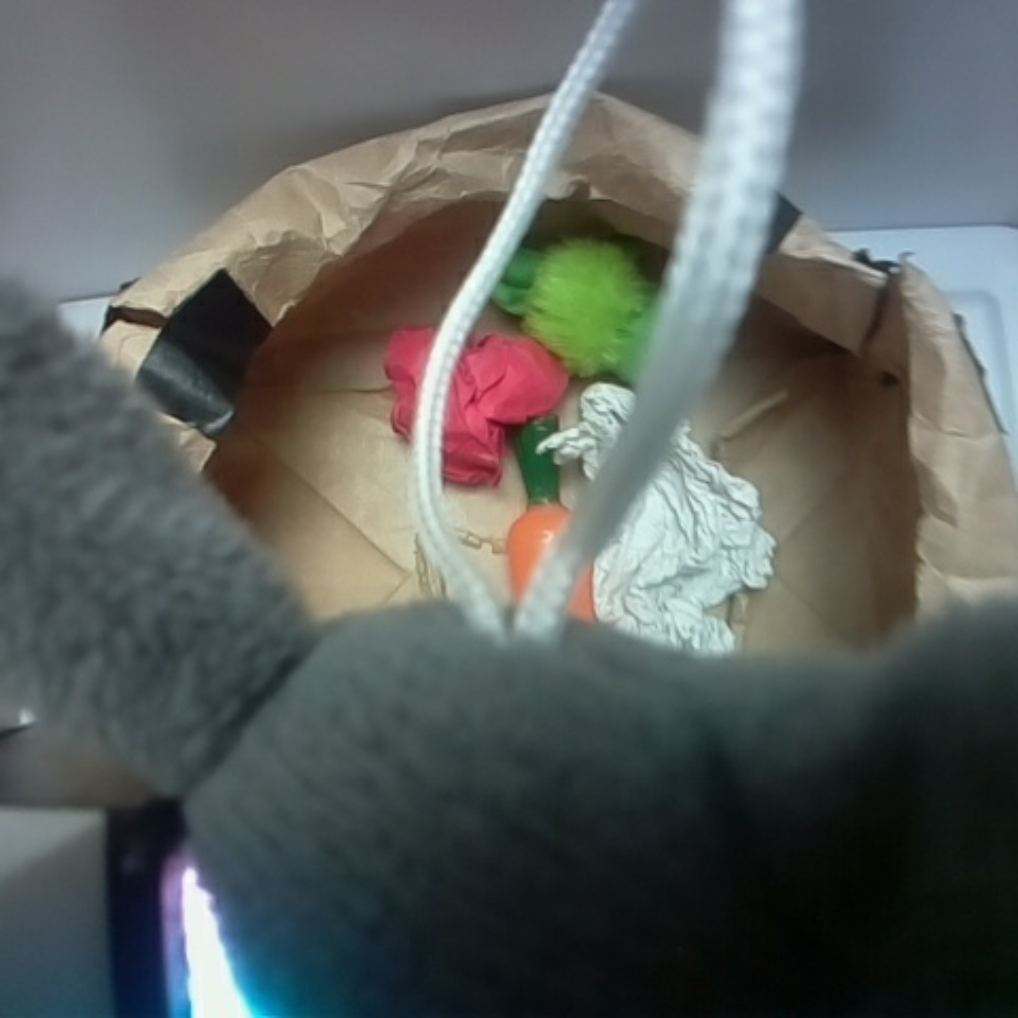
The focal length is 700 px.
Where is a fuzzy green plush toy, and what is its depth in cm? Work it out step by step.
Pixel: (588, 300)
Edge pixels: (559, 358), (590, 236)
Size in pixels = sqrt((590 - 559)^2 + (358 - 236)^2) = 126 px
Physical size ≈ 4.2 cm
Distance = focal length * physical size / size in pixels = 700 * 4.2 / 126 = 23.3 cm
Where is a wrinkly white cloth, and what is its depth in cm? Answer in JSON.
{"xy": [677, 531], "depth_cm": 24.2}
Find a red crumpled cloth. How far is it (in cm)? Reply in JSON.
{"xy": [478, 401], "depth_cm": 23.0}
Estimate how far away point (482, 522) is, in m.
0.267
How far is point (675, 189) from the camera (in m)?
0.171
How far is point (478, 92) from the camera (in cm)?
17.7
